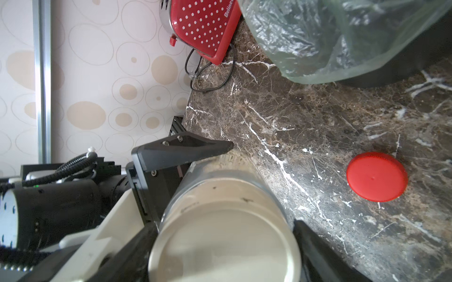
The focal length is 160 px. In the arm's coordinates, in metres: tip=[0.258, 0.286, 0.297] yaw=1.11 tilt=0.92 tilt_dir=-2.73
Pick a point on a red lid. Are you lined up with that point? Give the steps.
Red lid: pixel (377, 176)
Where the gripper would land if lowered vertically: (226, 230)
Error right in the image ~ 0.058 m
Error up in the image ~ 0.012 m
Image right, in the arm's axes = (cos(yaw), sin(yaw)) = (cos(1.11), sin(1.11)) = (0.445, 0.896)
Image up, in the arm's axes = (-sin(yaw), cos(yaw)) = (-0.896, 0.445)
Move = error right * image right + error up * image up = 0.058 * (0.445, 0.896) + 0.012 * (-0.896, 0.445) = (0.015, 0.057) m
New position = tip + move = (0.258, 0.286) + (0.015, 0.057) = (0.273, 0.343) m
Length of the move = sqrt(0.015**2 + 0.057**2) = 0.059 m
Lined up (within 0.02 m)? 0.059 >= 0.02, so no
